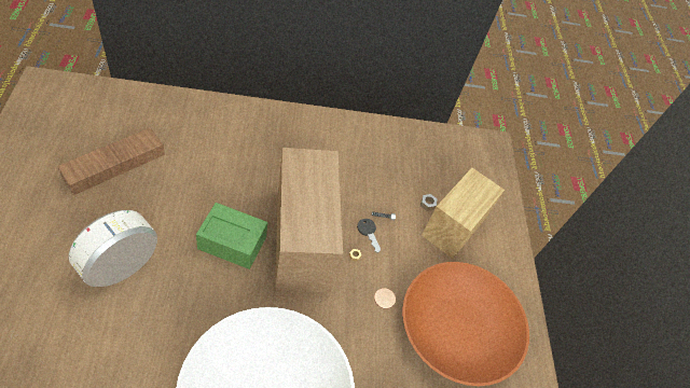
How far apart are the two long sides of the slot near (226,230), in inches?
1.0
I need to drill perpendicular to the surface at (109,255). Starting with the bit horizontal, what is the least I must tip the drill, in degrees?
0
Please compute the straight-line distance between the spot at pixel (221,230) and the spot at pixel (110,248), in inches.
4.9
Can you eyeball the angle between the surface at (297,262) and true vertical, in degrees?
0
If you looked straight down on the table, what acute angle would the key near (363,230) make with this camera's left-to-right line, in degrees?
69
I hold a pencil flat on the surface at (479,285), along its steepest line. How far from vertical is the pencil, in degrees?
49
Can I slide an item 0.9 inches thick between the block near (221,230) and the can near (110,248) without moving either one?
yes
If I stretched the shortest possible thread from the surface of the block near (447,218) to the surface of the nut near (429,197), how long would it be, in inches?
0.4
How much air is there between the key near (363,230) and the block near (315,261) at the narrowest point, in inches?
1.4
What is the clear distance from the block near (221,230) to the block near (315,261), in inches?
0.5
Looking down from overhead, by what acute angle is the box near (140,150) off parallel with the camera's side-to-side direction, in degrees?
39
